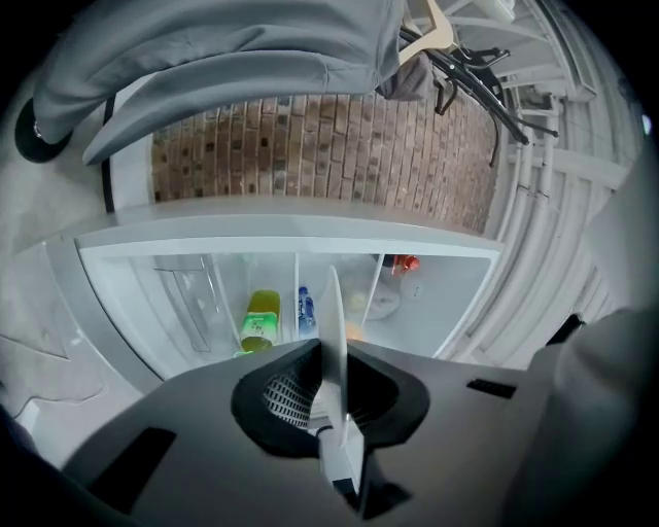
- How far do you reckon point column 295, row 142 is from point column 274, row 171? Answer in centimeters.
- 14.5 centimeters.
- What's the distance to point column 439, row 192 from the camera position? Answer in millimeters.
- 746 millimeters.
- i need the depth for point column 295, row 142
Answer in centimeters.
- 52.4 centimeters.
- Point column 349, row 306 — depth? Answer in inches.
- 22.9 inches.
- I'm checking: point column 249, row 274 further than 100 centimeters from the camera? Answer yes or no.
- No.
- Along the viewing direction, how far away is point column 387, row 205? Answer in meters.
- 0.722 meters.
